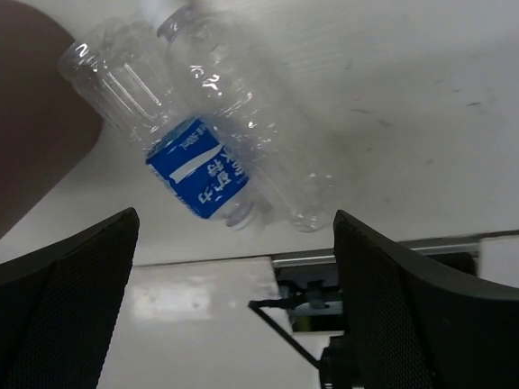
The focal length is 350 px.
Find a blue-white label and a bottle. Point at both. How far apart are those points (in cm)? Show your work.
Blue-white label: at (194, 164), depth: about 27.3 cm
Bottle: at (226, 82), depth: about 28.8 cm
Offset across the image: about 7.2 cm
Depth offset = 28.8 - 27.3 = 1.5 cm
Distance = sqrt(offset across the image^2 + depth offset^2) = sqrt(7.2^2 + 1.5^2) = 7.4 cm
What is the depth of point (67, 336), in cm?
9.2
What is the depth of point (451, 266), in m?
0.34
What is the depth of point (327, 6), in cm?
25.2
